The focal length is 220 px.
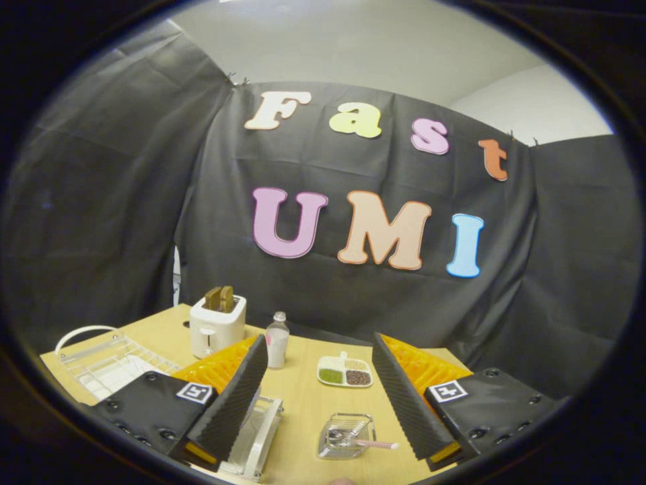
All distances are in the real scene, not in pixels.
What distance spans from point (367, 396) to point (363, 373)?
95mm

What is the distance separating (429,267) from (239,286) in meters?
0.773

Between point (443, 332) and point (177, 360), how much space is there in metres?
0.950

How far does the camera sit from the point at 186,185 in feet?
2.819

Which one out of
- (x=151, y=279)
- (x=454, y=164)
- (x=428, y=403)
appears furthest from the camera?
(x=454, y=164)

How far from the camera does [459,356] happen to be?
2.362 feet

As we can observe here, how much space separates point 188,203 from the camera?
34.29 inches

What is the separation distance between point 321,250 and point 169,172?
77.4cm

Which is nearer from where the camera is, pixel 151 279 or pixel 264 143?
pixel 151 279

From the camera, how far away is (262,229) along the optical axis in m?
0.863

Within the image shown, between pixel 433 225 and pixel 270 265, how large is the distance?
67.6cm

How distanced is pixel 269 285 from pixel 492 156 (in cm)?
128.2

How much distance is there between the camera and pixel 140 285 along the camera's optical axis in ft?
2.159

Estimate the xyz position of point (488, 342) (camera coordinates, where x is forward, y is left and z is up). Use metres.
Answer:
(0.744, -0.820, -0.555)

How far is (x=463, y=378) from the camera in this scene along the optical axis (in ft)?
0.208

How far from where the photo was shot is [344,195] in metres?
0.849

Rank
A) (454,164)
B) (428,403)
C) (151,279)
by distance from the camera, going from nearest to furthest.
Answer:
(428,403), (151,279), (454,164)

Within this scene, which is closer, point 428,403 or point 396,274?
point 428,403

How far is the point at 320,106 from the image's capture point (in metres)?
0.883

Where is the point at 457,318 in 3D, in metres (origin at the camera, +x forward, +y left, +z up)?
(0.734, -0.552, -0.351)

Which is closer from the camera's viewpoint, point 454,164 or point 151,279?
point 151,279

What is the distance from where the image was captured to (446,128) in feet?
2.694

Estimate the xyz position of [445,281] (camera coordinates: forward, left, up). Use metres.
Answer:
(0.774, -0.492, -0.173)
